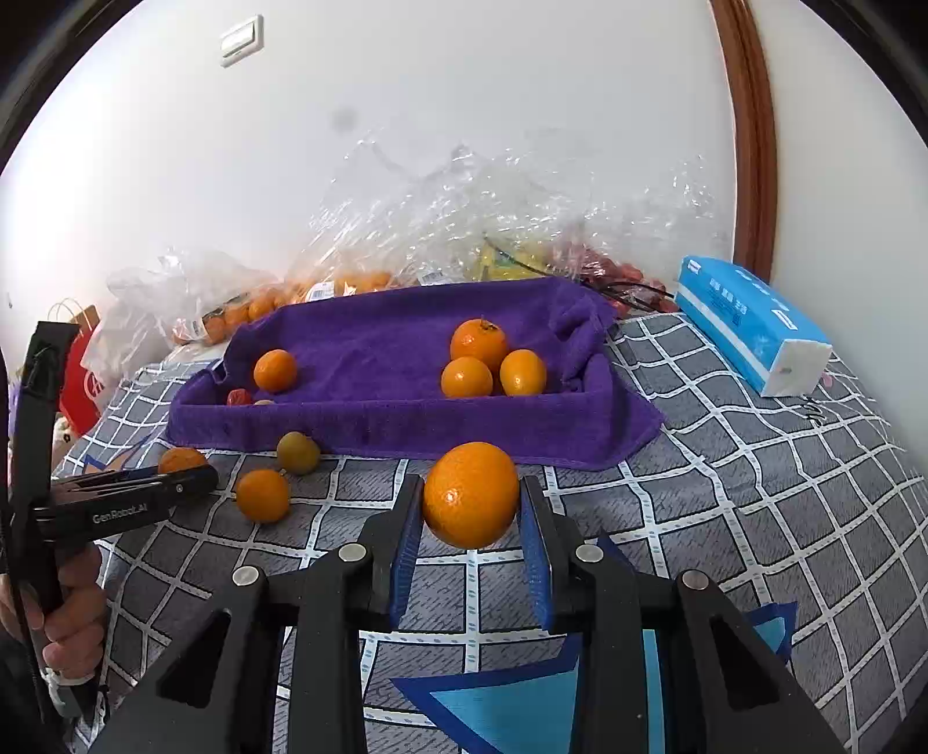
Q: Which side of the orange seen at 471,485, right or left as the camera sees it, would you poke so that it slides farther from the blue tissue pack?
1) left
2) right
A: 2)
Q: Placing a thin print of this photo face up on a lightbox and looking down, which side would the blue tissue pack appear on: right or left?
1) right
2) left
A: 1)
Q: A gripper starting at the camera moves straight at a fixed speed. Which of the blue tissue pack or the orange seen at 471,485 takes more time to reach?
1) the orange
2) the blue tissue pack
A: 2)
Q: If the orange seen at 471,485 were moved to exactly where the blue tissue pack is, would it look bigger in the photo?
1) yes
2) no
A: 2)
